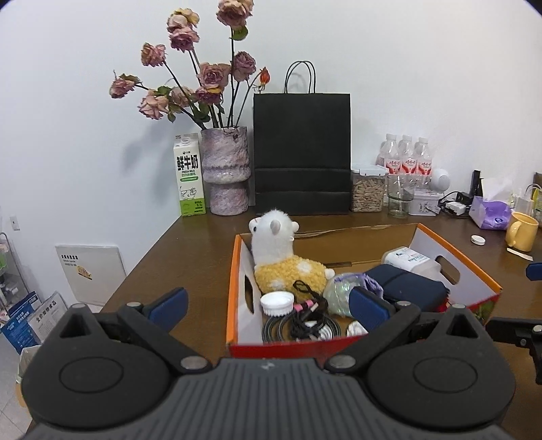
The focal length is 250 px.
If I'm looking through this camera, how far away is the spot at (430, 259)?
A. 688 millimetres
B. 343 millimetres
B
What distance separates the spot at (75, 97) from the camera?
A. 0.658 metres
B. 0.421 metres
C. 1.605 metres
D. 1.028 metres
A
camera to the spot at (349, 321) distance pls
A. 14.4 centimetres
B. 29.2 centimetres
B
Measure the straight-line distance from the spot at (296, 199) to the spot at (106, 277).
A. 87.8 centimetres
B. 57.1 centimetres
A
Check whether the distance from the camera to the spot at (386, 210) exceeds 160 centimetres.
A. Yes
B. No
B
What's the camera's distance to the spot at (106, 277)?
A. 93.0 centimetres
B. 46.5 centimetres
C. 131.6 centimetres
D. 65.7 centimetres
A
